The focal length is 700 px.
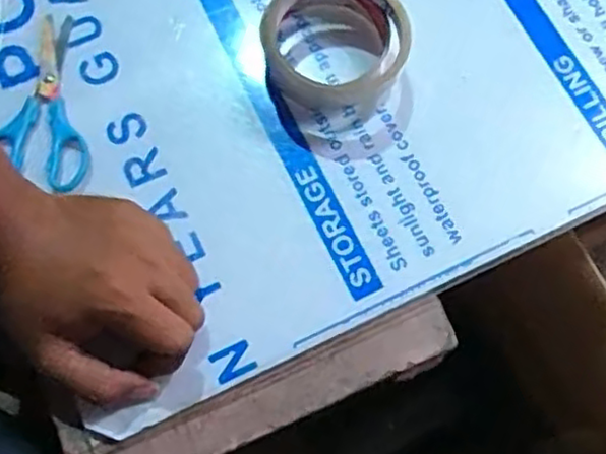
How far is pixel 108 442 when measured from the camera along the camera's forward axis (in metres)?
0.39

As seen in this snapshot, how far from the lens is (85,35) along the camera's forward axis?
1.544ft

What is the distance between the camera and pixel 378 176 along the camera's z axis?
438 mm

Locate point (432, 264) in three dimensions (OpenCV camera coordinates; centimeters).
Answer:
(7.8, 2.3, 41.7)

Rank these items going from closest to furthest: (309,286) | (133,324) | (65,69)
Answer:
(133,324) → (309,286) → (65,69)

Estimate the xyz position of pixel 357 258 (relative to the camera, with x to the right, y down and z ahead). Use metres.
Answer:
(0.033, 0.019, 0.420)

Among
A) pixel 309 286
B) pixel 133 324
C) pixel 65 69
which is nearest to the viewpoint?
pixel 133 324

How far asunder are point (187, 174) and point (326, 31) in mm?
134

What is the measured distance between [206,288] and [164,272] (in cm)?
4.1

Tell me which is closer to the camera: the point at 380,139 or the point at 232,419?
the point at 232,419

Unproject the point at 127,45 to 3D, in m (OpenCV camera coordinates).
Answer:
(-0.114, -0.118, 0.471)

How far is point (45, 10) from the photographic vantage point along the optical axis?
47.4 cm

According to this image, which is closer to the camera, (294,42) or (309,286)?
(309,286)

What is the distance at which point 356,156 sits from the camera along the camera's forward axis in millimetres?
444

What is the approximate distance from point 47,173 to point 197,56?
12.4 cm

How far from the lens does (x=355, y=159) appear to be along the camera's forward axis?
1.452 ft

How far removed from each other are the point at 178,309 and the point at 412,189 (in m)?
0.16

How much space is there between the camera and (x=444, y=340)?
1.340 feet

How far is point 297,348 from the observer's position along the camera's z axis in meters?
0.40

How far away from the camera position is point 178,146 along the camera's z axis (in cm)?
44.7

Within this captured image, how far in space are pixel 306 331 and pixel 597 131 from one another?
0.737 feet

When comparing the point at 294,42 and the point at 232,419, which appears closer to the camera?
the point at 232,419

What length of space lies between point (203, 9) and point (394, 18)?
0.13 meters
